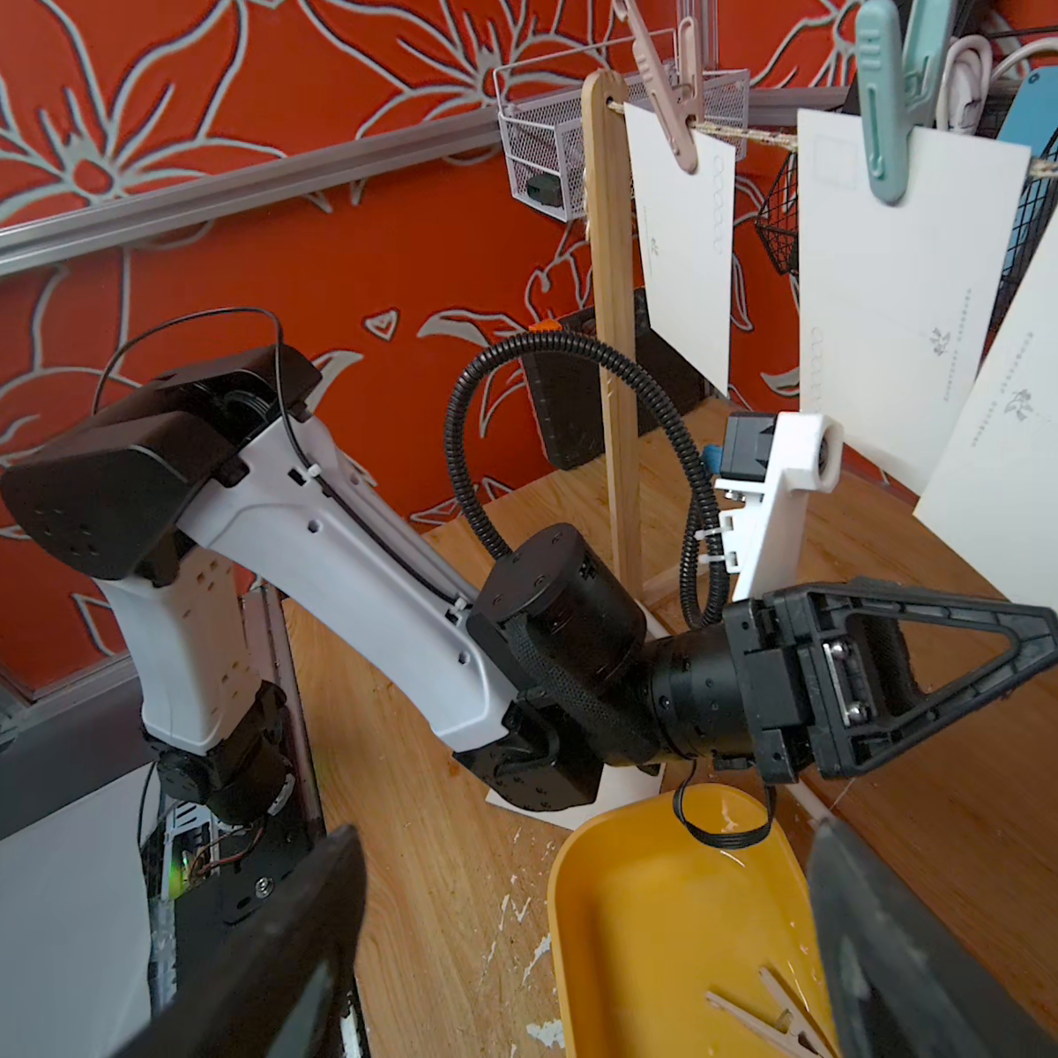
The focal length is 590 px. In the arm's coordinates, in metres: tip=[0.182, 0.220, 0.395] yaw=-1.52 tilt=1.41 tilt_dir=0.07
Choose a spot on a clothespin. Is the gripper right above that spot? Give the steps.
Clothespin: pixel (675, 104)
Going straight down, the gripper lands: below the picture
Error right in the picture ≈ 0.048 m
Error up in the picture ≈ 0.301 m
Picture right, in the arm's axes = (cos(yaw), sin(yaw)) = (cos(-1.52), sin(-1.52)) = (0.051, -0.999)
Picture up, in the arm's axes = (-sin(yaw), cos(yaw)) = (0.999, 0.051)
Move = error right × picture right + error up × picture up = 0.048 × (0.051, -0.999) + 0.301 × (0.999, 0.051) = (0.303, -0.033) m
Target = tip + move = (0.182, 0.220) + (0.303, -0.033) = (0.485, 0.187) m
Length of the move = √(0.303² + (-0.033)²) = 0.305 m
Lined up (within 0.02 m)? 0.305 ≥ 0.02, so no
